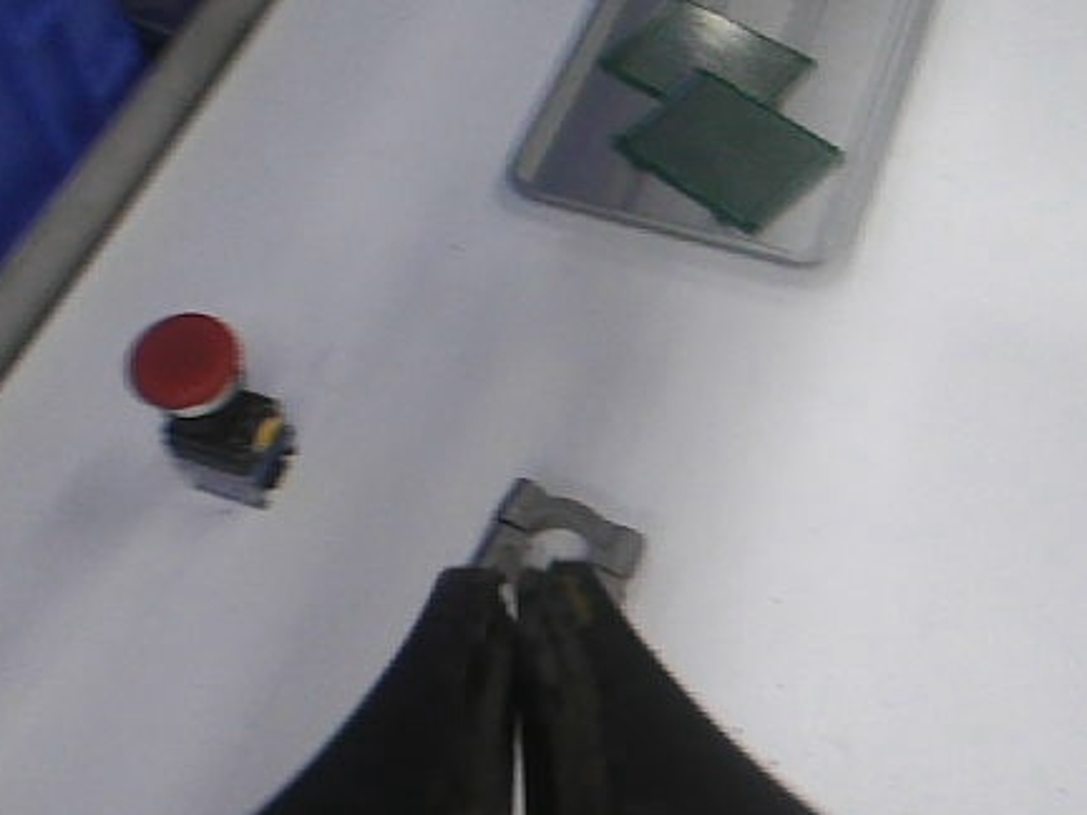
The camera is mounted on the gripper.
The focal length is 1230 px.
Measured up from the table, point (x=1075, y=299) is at 0 mm.
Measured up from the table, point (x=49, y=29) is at 96 mm.
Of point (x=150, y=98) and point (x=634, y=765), point (x=150, y=98) is lower.
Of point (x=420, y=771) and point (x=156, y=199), point (x=420, y=771) is higher.
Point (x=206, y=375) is 75 mm above the table.
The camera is 398 mm above the table.
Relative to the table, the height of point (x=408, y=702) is 312 mm.
